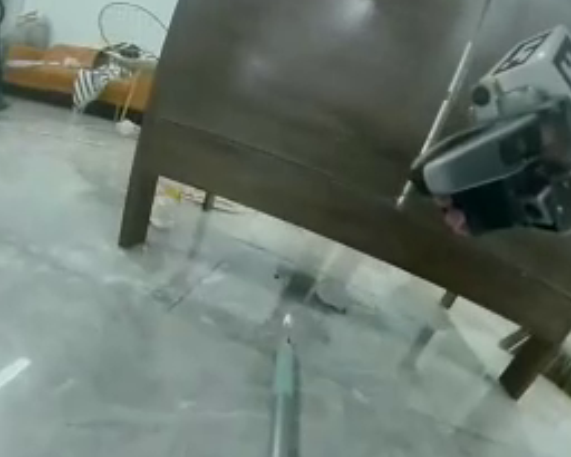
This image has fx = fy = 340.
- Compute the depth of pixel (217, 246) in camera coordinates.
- about 68.7cm
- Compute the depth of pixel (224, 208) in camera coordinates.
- about 102.8cm
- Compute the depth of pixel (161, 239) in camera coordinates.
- about 60.9cm
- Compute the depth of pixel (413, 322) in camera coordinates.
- about 69.3cm
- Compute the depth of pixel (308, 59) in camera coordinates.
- about 45.1cm
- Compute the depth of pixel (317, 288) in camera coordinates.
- about 65.7cm
